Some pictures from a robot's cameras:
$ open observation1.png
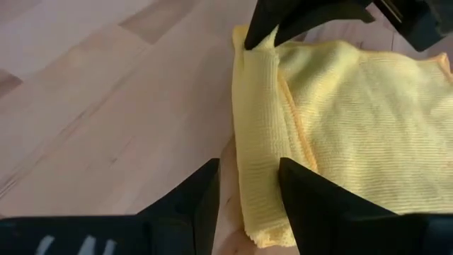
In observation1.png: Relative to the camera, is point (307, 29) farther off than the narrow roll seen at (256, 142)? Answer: Yes
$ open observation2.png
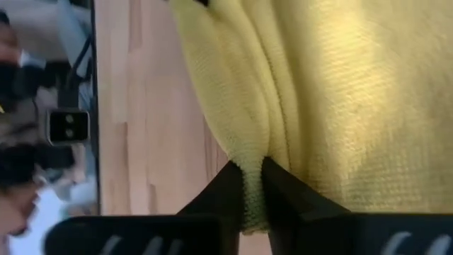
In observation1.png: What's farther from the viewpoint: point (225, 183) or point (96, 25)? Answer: Point (96, 25) is the farther one.
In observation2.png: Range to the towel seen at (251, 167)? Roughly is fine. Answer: It's about 9 centimetres away.
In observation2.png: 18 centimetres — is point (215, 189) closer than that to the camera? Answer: Yes
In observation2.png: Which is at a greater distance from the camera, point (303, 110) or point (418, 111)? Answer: Point (303, 110), it's more distant.
